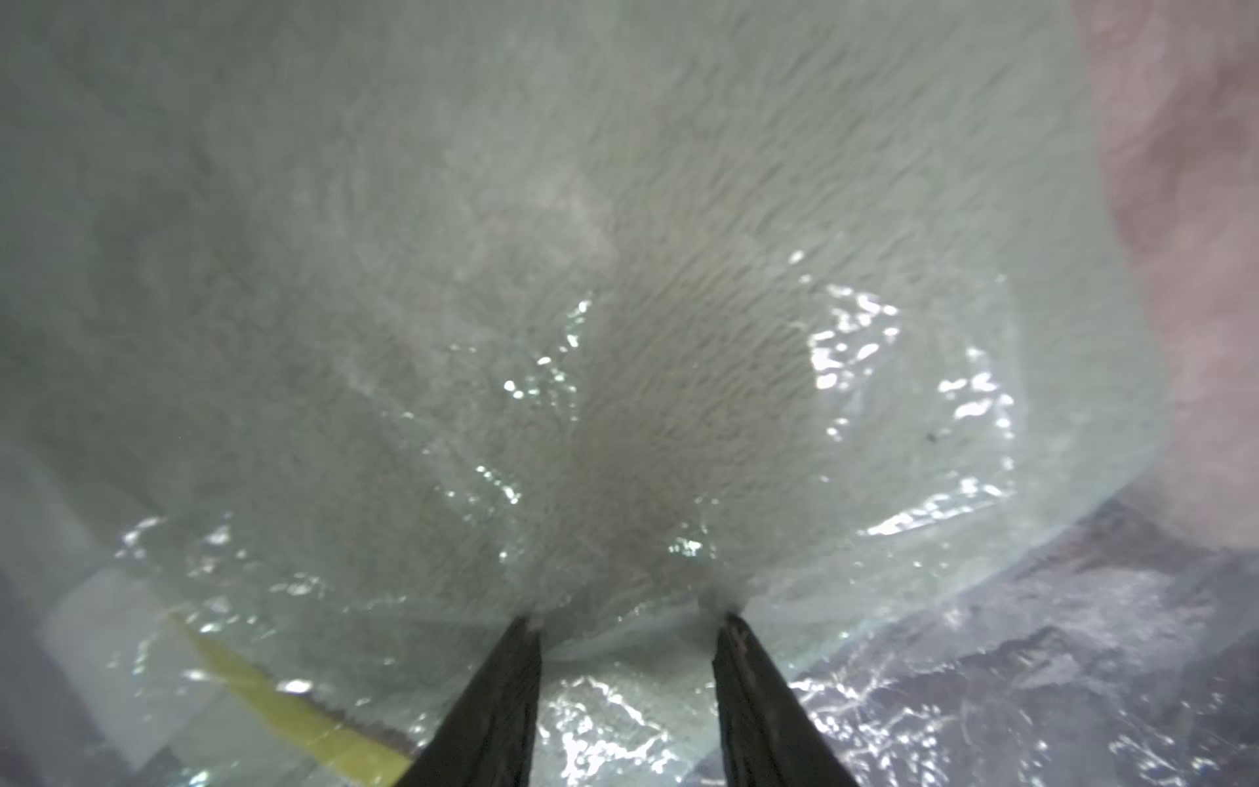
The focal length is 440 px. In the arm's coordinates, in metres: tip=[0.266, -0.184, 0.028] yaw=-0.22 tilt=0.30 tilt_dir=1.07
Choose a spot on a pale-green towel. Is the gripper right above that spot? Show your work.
Pale-green towel: pixel (614, 272)
Where the gripper would land: (626, 630)
Offset right in the picture ≈ -0.004 m
Offset up in the picture ≈ 0.071 m
Picture right, in the arm's axes = (cos(yaw), sin(yaw)) = (cos(-0.22), sin(-0.22)) = (0.976, -0.218)
Picture up, in the arm's axes = (-sin(yaw), cos(yaw)) = (0.218, 0.976)
Move = offset right × picture right + offset up × picture up = -0.004 × (0.976, -0.218) + 0.071 × (0.218, 0.976) = (0.012, 0.070) m
New position = tip + move = (0.266, -0.184) + (0.012, 0.070) = (0.278, -0.114) m
Distance to move = √(0.012² + 0.070²) = 0.071 m
Lined up (within 0.02 m)? 0.071 ≥ 0.02, so no
